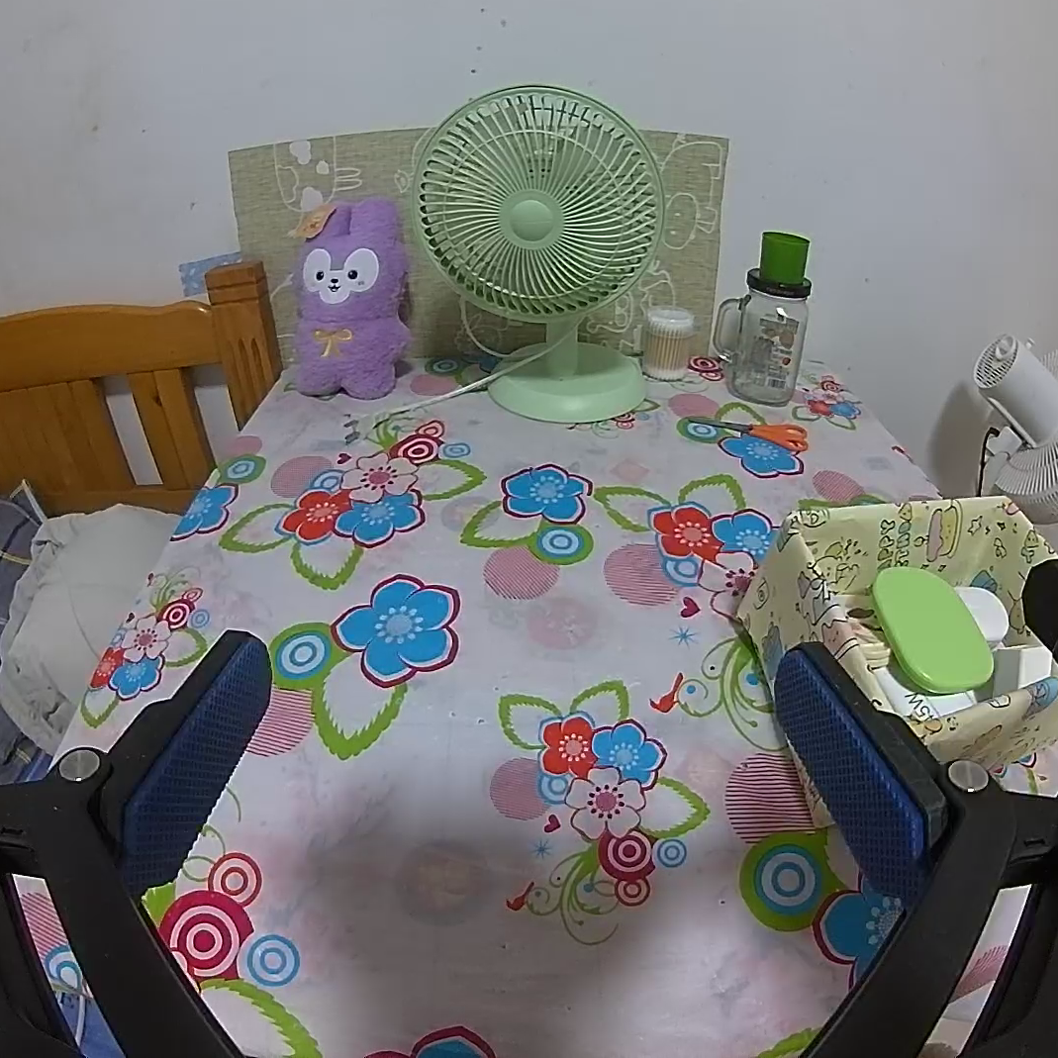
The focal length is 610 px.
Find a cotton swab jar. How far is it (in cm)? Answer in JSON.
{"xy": [669, 327], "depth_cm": 66.5}
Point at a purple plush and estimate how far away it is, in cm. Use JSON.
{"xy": [350, 340], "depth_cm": 63.0}
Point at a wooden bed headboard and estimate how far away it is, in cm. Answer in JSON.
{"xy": [20, 390], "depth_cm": 70.0}
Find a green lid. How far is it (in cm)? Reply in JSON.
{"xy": [933, 635], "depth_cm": 26.6}
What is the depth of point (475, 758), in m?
0.303
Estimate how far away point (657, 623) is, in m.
0.385
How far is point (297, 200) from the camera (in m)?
0.646
